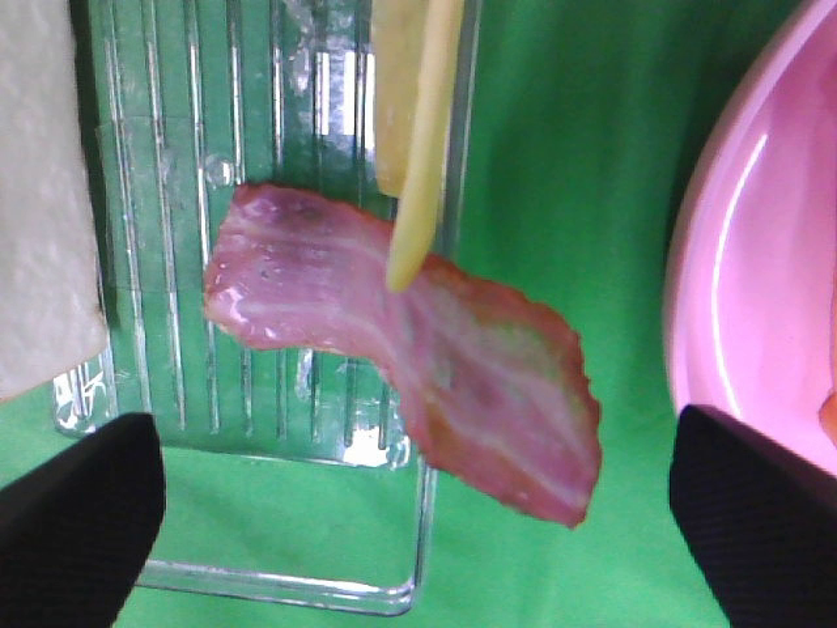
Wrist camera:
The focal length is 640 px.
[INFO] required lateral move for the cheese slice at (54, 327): left
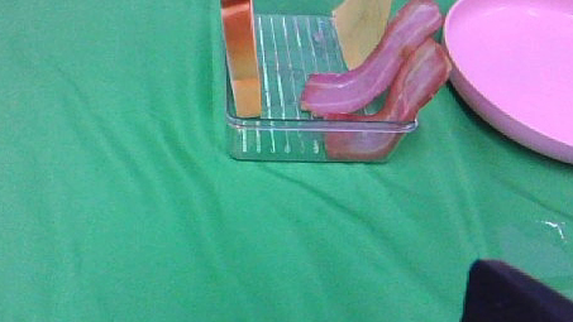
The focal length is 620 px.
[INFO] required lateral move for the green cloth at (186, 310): left
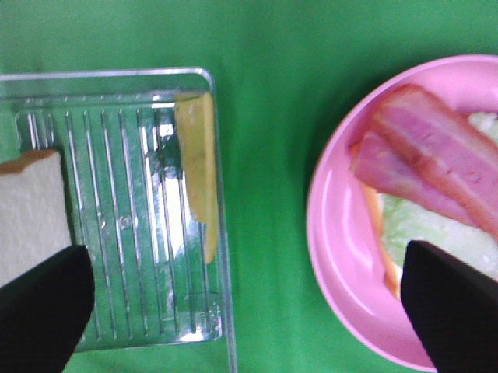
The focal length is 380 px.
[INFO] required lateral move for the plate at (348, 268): right
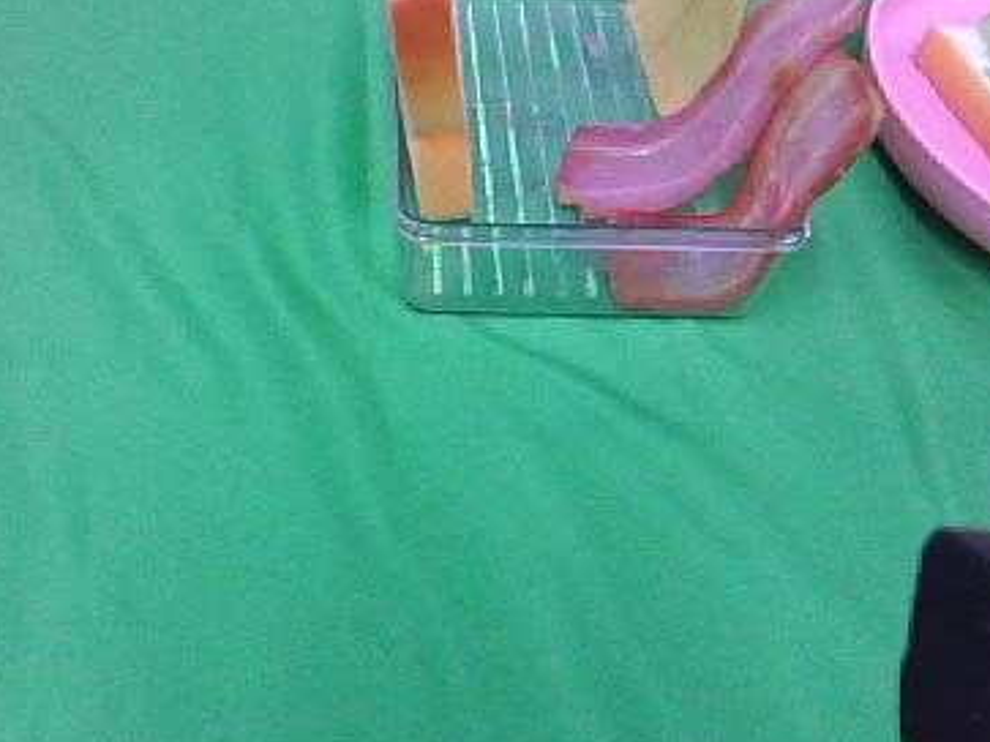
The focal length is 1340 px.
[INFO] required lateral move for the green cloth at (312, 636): left
